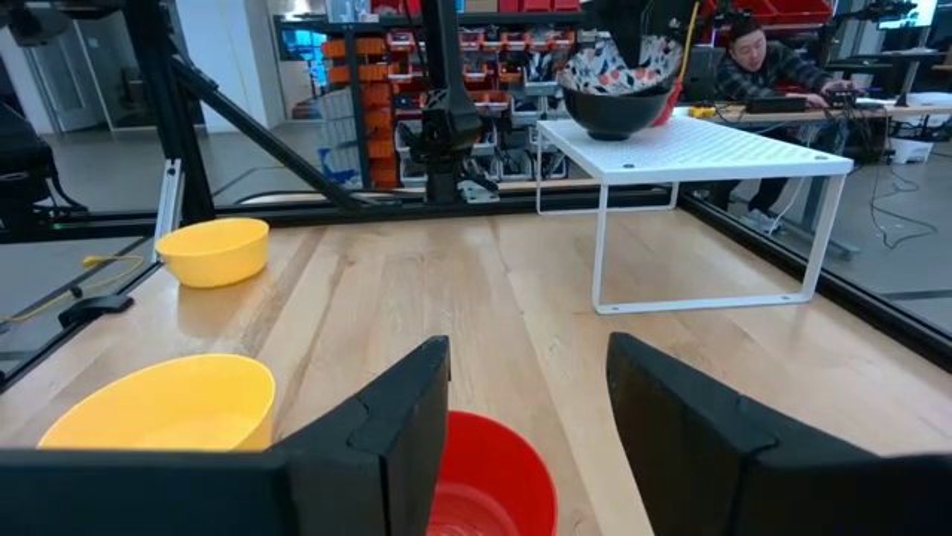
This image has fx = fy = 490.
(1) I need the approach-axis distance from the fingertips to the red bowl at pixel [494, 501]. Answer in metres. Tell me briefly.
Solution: 0.106 metres or so.
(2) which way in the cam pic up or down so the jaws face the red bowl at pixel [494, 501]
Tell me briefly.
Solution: Down, toward the red bowl at pixel [494, 501].
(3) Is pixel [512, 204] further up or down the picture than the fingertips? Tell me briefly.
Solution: In the picture, pixel [512, 204] appears further up.
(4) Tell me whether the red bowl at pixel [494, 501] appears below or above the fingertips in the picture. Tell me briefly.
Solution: In the picture, the red bowl at pixel [494, 501] is below the fingertips.
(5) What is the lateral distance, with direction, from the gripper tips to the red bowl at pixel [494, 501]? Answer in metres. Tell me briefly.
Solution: From here, 0.002 metres left.
